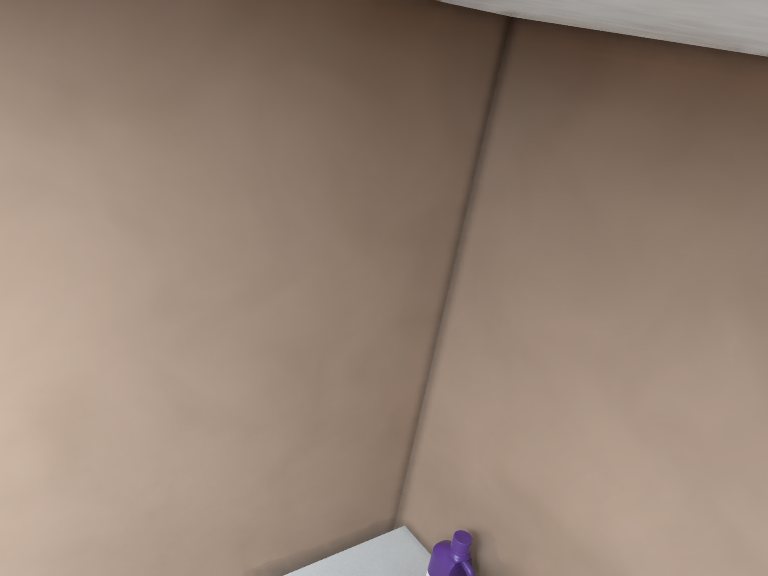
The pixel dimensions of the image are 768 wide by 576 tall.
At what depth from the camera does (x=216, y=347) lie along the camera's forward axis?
1.573m

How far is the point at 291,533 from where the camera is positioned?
6.663 ft

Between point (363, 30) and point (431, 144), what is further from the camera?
point (431, 144)

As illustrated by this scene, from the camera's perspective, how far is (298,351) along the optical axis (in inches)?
68.25

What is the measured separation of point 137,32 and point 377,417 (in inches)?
51.23

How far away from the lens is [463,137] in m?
1.763

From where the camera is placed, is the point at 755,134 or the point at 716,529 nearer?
the point at 755,134

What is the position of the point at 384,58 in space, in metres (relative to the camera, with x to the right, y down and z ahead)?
(0.001, -0.537, 1.513)

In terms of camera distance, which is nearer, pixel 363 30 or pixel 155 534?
pixel 363 30

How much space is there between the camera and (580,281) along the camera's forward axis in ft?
5.244

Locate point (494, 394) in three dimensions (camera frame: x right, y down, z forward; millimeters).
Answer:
(321, 309, 1877)

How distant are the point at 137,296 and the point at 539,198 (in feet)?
3.303

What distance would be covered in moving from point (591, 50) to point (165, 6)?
3.089 ft

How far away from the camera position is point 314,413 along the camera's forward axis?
1.868 meters

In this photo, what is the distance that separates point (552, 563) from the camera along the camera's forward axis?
1.767m

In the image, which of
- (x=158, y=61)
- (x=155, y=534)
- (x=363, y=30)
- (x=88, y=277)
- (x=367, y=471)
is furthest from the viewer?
(x=367, y=471)

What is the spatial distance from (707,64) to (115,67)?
115.0cm

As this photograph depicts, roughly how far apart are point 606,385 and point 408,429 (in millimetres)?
787

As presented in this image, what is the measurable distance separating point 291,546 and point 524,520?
746 mm

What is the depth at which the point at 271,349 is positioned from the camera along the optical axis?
1676 mm

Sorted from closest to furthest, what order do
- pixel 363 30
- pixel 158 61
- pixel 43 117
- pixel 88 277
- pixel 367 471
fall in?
pixel 43 117 < pixel 158 61 < pixel 88 277 < pixel 363 30 < pixel 367 471

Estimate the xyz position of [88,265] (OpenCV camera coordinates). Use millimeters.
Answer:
(-598, -46, 1307)

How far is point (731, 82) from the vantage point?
4.158ft
